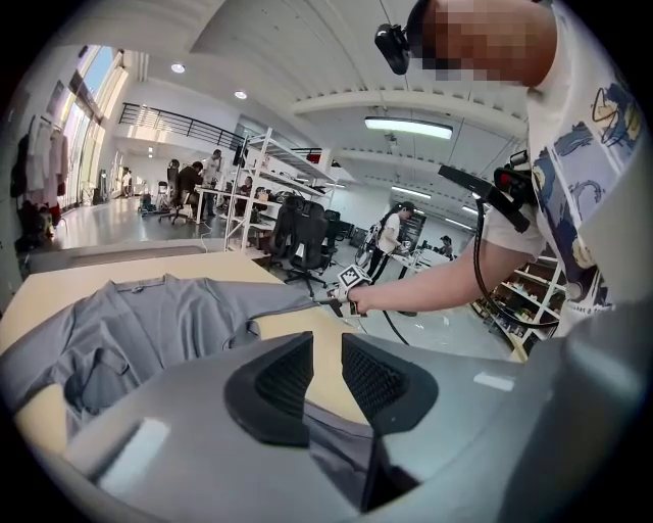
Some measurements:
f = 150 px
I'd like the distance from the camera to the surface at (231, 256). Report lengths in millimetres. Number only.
700
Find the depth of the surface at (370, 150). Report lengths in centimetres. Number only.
320.8
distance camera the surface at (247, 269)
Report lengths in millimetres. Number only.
638
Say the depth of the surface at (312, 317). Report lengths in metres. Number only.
0.468
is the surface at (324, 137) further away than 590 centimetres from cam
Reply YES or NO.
NO
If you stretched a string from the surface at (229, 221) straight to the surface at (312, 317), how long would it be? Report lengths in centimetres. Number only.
243.5
